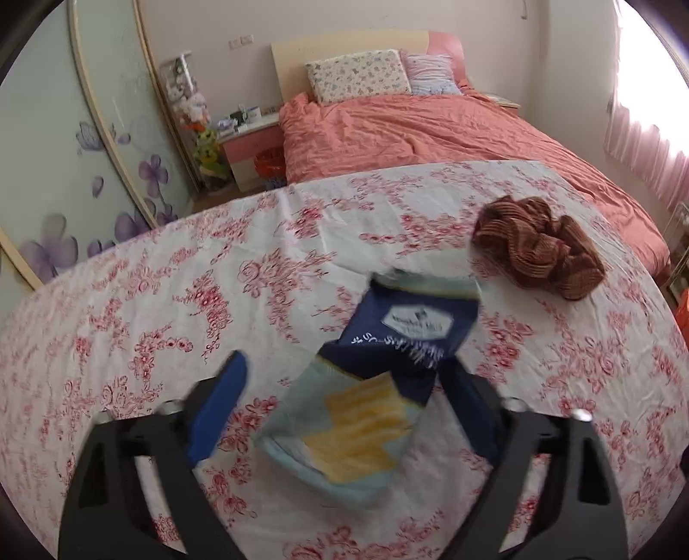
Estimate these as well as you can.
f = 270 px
depth reading for the spot at (230,112): 160.1 cm
lens-to-spot at (502,132) distance: 101.5 cm
closer one (the spot at (313,347), the spot at (538,133)): the spot at (313,347)
depth of the spot at (259,76): 145.5 cm
